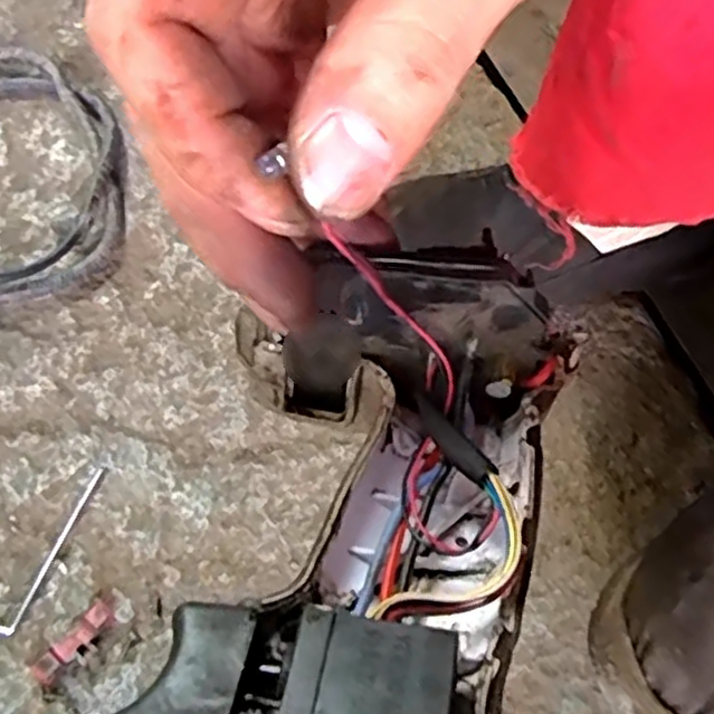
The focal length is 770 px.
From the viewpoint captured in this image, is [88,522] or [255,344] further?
[88,522]

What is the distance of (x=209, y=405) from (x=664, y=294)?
0.290 meters

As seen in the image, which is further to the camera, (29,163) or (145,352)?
(29,163)

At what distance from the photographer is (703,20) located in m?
0.240

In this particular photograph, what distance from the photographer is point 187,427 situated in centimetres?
40.4

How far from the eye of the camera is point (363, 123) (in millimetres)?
136

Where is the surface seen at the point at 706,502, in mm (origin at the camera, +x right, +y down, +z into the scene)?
(156, 65, 345)

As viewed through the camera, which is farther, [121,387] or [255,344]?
[121,387]

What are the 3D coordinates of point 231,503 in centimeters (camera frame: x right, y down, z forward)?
(-6.3, 7.3, 38.2)

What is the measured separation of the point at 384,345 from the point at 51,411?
0.896 feet

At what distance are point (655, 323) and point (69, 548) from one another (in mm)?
357

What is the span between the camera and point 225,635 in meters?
0.136

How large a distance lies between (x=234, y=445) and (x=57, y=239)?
182 millimetres

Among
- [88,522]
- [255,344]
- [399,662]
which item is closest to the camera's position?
[399,662]

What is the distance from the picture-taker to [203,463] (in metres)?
0.394

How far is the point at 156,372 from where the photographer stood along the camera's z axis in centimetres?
42.1

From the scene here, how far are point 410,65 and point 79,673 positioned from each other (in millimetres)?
305

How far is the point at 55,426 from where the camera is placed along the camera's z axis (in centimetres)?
40.0

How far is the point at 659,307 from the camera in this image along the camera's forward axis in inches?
18.95

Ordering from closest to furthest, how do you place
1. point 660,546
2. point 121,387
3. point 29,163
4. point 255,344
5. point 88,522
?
point 255,344
point 660,546
point 88,522
point 121,387
point 29,163

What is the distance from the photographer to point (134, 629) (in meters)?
0.346

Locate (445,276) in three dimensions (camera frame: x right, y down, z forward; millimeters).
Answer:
(20, -18, 173)

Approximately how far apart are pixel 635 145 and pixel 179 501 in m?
0.261
